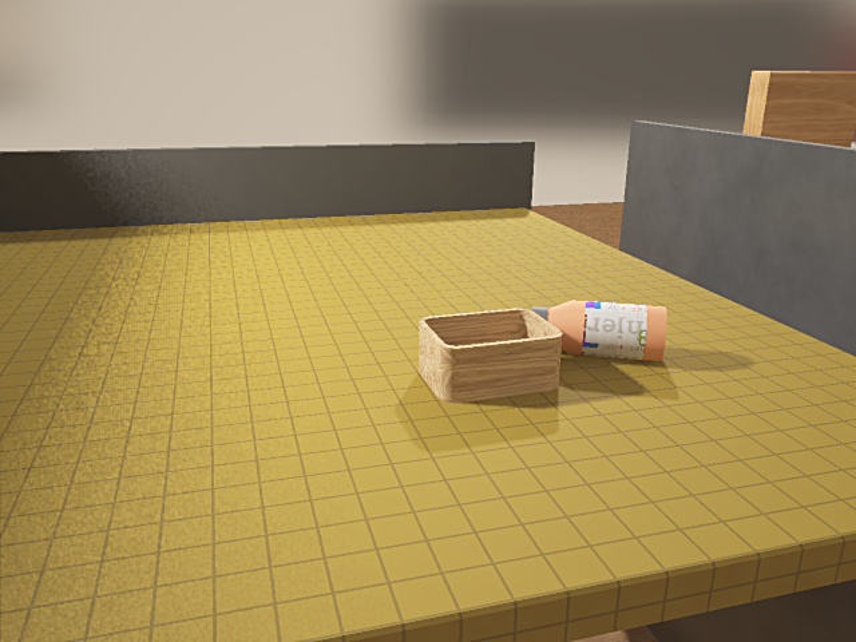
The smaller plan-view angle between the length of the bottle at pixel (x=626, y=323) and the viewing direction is 78 deg.
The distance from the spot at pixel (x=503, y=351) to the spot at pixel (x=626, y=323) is 4.7 in.
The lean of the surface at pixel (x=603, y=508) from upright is 90 deg.
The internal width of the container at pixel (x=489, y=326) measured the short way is 2.4 in.
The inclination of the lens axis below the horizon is 19 deg.
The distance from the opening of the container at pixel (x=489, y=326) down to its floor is 1.5 in.
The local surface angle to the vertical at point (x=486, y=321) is 0 deg.
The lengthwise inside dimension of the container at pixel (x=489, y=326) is 3.4 in.
